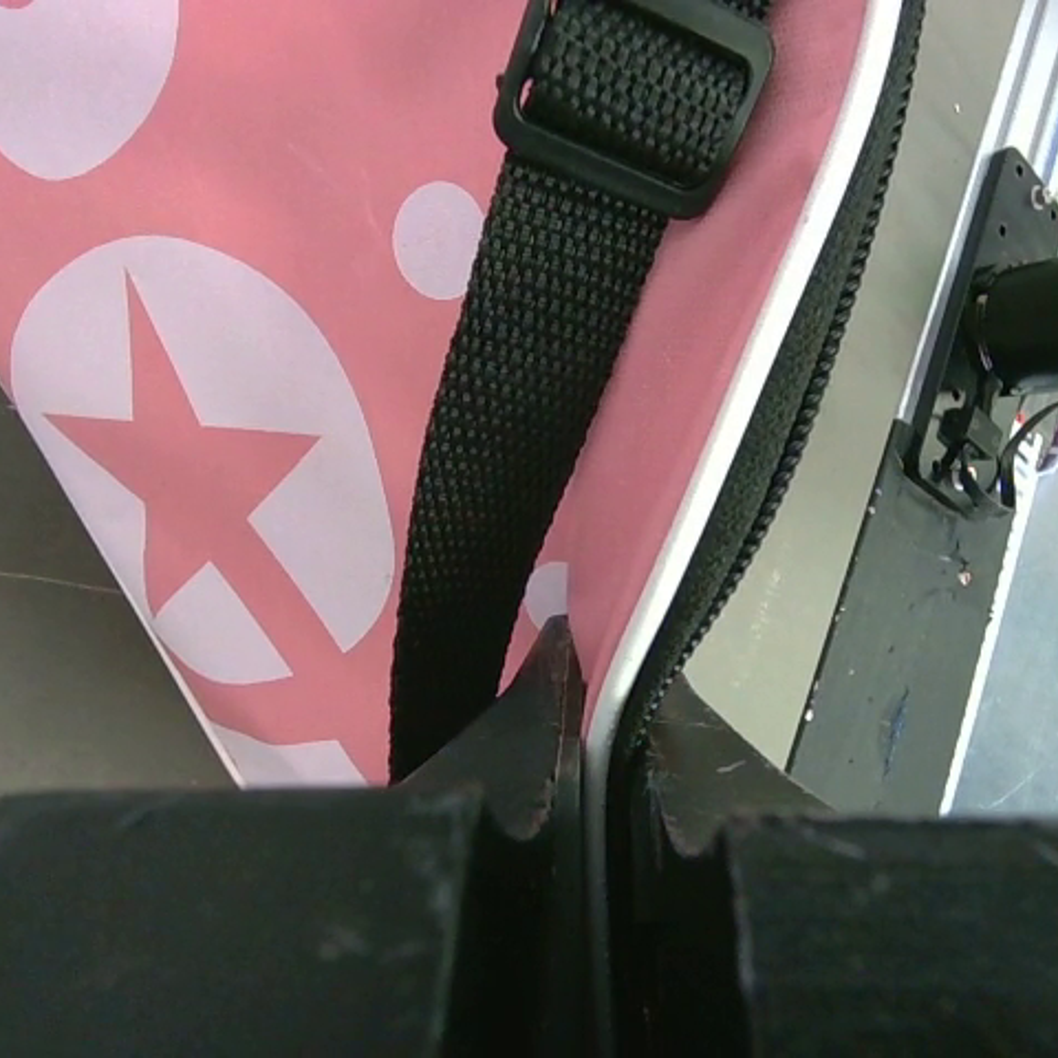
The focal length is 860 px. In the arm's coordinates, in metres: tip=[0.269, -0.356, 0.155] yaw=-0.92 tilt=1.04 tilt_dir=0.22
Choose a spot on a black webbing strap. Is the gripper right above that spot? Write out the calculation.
Black webbing strap: pixel (624, 87)
Where the gripper would land: (350, 605)
Error right in the picture ~ -0.037 m (measured parallel to the ground, though from here the point appears right of the landing spot)
Error up in the picture ~ 0.060 m
Picture right, in the arm's axes = (cos(yaw), sin(yaw)) = (cos(-0.92), sin(-0.92)) = (0.606, -0.796)
Picture up, in the arm's axes = (-sin(yaw), cos(yaw)) = (0.796, 0.606)
Move = error right * picture right + error up * picture up = -0.037 * (0.606, -0.796) + 0.060 * (0.796, 0.606) = (0.025, 0.066) m
Target = tip + move = (0.269, -0.356) + (0.025, 0.066) = (0.294, -0.290) m
Length of the move = sqrt(0.025**2 + 0.066**2) = 0.071 m
Lined up (within 0.02 m)? 0.071 >= 0.02, so no
